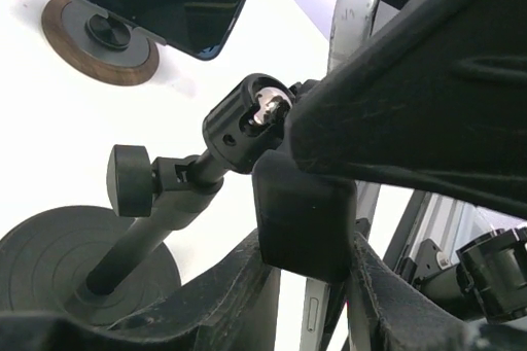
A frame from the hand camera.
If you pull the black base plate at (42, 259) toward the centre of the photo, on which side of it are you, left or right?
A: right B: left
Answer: A: right
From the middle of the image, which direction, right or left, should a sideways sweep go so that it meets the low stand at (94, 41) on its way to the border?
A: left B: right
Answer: A: left
